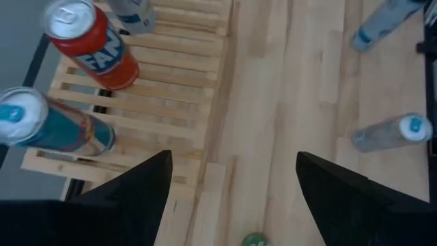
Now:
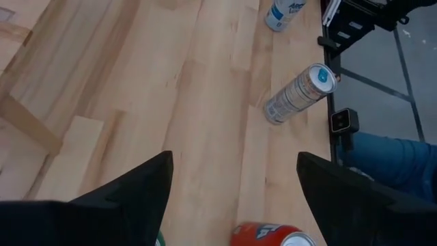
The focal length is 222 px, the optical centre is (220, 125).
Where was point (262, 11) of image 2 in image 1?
[347, 34]
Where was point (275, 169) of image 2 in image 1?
hidden
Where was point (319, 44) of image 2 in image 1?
[418, 52]
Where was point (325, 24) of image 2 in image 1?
[428, 23]
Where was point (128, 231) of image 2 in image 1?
on the gripper
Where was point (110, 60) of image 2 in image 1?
[222, 115]
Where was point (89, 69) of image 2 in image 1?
[209, 125]
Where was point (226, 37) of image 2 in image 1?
[312, 71]
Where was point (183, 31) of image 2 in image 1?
[273, 76]
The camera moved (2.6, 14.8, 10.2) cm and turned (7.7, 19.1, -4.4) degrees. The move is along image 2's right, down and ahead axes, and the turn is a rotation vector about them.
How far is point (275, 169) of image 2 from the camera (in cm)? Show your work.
In image 1: hidden, so can't triangulate
Estimated depth ≈ 40.3 cm
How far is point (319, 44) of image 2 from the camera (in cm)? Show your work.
In image 1: (418, 52)
Lens distortion: small
With the camera's turn undone = (418, 52) rotated by (-7.7, -19.1, 4.4) degrees = (312, 104)
Parallax in y = 104 - 44 = 60 px
Pixels from centre = 104 - 125 = -21 px
Depth = (focal length × move down - pixels from centre × move ahead) / parallax = (222 × 14.8 - (-21) × 10.2) / 60 = (3285.6 - (-214.2)) / 60 = 3499.8 / 60 = 58.3 cm
